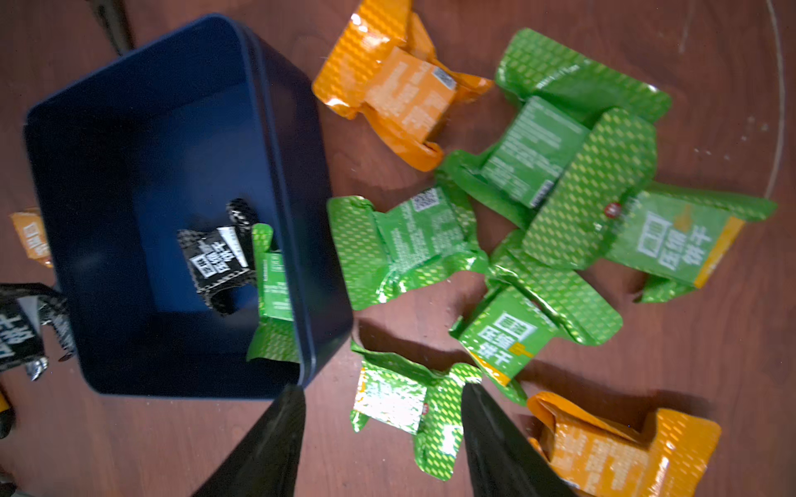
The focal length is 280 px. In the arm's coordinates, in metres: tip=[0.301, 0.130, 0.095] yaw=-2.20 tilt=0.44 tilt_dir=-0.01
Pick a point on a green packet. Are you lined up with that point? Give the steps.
Green packet: pixel (399, 405)
Where the gripper would land: (425, 317)
Error right in the image: about -0.012 m
Error up in the image: about -0.046 m
Image right, in the arm's axes = (cos(yaw), sin(yaw)) = (cos(-2.20), sin(-2.20)) = (-0.589, -0.808)
Image up, in the arm's axes = (-sin(yaw), cos(yaw)) = (0.808, -0.589)
Move = error right * image right + error up * image up = -0.012 * (-0.589, -0.808) + (-0.046) * (0.808, -0.589) = (-0.030, 0.037) m
Goal = tip + move = (0.301, 0.130) + (-0.030, 0.037) = (0.271, 0.167) m
Distance to move = sqrt((-0.030)^2 + 0.037^2) = 0.048 m
Lined up (within 0.02 m)? 0.048 >= 0.02, so no
